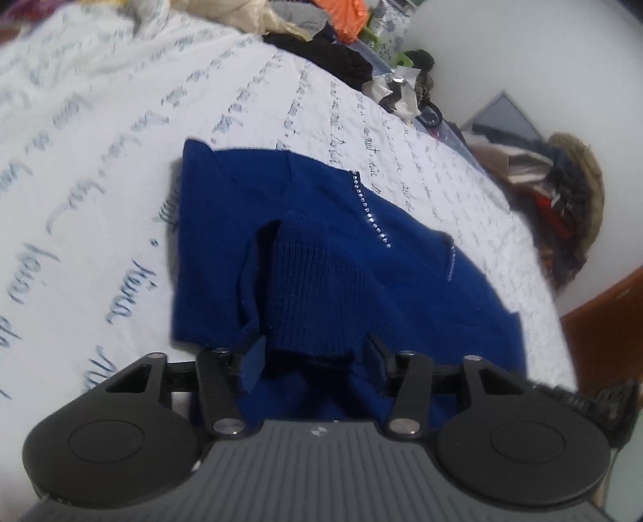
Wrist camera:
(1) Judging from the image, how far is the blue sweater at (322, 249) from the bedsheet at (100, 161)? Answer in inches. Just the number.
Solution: 7.1
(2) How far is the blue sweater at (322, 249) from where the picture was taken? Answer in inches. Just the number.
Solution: 7.0
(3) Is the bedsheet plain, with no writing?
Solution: No, it has writing.
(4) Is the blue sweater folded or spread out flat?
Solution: Folded
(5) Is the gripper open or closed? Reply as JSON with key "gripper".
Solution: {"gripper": "open"}
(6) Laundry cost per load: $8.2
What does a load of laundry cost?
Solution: A load of laundry costs $8.2.
